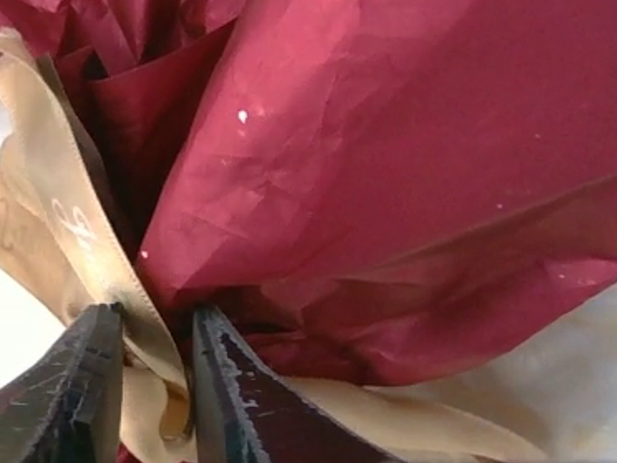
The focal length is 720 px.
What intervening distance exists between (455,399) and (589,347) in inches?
1.49

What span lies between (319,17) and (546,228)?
0.207 feet

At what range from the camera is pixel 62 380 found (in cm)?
9.4

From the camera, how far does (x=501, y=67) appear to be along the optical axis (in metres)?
0.111

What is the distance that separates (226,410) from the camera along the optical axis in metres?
0.091

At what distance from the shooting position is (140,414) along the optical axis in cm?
14.2

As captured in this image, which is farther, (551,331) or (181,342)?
(551,331)

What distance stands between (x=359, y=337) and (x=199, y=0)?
0.277ft

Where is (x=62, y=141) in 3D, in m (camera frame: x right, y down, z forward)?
(-0.050, -0.018, 0.139)

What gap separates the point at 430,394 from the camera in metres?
0.217

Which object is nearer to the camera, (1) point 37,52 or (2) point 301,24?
(2) point 301,24

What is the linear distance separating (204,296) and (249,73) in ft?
0.148

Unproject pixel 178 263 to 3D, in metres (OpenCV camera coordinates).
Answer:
(-0.024, 0.006, 0.128)

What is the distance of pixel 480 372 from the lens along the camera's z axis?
21.5cm

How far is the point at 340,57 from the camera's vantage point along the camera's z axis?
0.348ft

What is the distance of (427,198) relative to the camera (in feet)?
0.407

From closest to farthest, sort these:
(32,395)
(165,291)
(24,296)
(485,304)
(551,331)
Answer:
1. (32,395)
2. (165,291)
3. (485,304)
4. (551,331)
5. (24,296)

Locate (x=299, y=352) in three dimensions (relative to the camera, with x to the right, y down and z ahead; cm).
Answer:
(-0.3, 2.6, 16.0)

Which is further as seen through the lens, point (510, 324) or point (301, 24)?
point (510, 324)

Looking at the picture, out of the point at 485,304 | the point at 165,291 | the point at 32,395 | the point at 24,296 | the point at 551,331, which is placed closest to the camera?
the point at 32,395

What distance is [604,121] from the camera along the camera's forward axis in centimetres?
12.2

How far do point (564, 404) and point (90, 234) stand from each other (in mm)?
138

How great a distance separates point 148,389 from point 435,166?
70 mm
